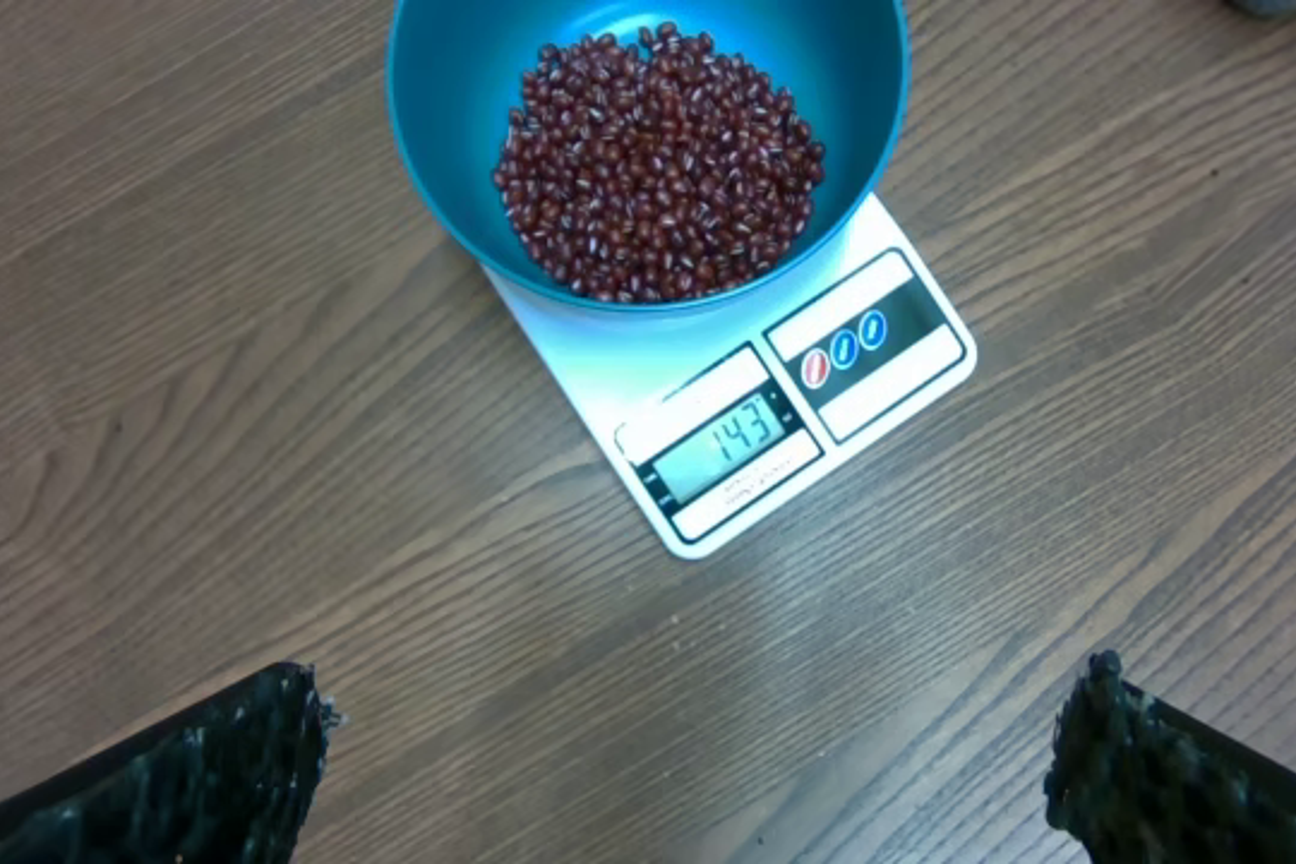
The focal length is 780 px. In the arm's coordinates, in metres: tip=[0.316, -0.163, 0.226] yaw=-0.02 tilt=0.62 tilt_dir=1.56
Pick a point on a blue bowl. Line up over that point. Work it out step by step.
Blue bowl: pixel (826, 44)
Spot straight below the gripper: (706, 608)
Offset right in the image ≈ 0.045 m
Offset up in the image ≈ 0.210 m
Image right, in the arm's axes = (cos(yaw), sin(yaw)) = (cos(-0.02), sin(-0.02)) = (1.000, -0.020)
Image up, in the arm's axes = (-sin(yaw), cos(yaw)) = (0.020, 1.000)
Move = offset right · image right + offset up · image up = 0.045 · (1.000, -0.020) + 0.210 · (0.020, 1.000) = (0.049, 0.209) m
Goal = tip + move = (0.316, -0.163) + (0.049, 0.209) = (0.365, 0.046) m
Length of the move = √(0.049² + 0.209²) = 0.215 m
Already lined up (within 0.02 m)? 0.215 ≥ 0.02, so no
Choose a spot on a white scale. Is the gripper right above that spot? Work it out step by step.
White scale: pixel (735, 394)
Spot straight below the gripper: (706, 608)
Offset right in the image ≈ 0.011 m
Offset up in the image ≈ 0.085 m
Image right, in the arm's axes = (cos(yaw), sin(yaw)) = (cos(-0.02), sin(-0.02)) = (1.000, -0.020)
Image up, in the arm's axes = (-sin(yaw), cos(yaw)) = (0.020, 1.000)
Move = offset right · image right + offset up · image up = 0.011 · (1.000, -0.020) + 0.085 · (0.020, 1.000) = (0.013, 0.085) m
Goal = tip + move = (0.316, -0.163) + (0.013, 0.085) = (0.329, -0.078) m
Length of the move = √(0.013² + 0.085²) = 0.086 m
Lined up (within 0.02 m)? 0.086 ≥ 0.02, so no
